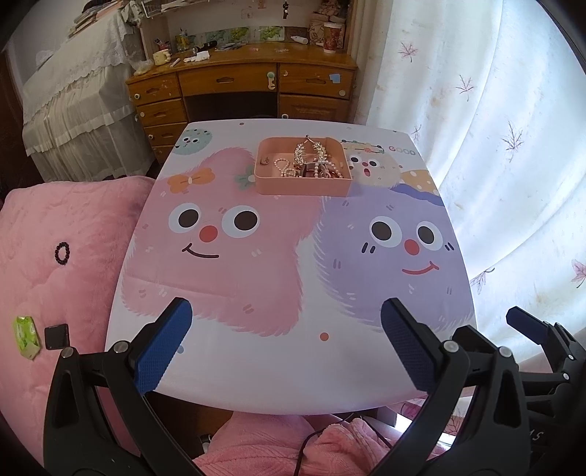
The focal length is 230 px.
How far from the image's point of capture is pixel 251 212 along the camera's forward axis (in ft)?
1.339

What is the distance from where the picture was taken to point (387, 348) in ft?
0.925

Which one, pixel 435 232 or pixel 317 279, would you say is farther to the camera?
pixel 435 232

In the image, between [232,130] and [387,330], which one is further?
[232,130]

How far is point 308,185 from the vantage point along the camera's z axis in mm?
406

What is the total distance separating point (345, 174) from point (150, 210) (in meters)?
0.407

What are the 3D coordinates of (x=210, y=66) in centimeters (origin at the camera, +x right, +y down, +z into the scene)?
(-35.7, -75.5, 79.0)

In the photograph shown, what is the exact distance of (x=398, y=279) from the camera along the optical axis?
0.342 meters

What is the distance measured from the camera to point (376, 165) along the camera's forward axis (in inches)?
19.27

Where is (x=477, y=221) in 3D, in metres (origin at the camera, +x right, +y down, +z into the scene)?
(0.371, -0.016, 0.324)

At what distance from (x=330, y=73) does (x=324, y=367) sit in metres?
1.042

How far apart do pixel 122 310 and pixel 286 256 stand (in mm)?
310

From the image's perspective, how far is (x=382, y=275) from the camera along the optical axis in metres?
0.346

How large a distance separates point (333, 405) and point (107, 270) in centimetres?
65.1

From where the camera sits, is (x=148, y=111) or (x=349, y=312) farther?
(x=148, y=111)

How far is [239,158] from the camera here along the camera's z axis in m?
0.488

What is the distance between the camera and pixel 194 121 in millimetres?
1088
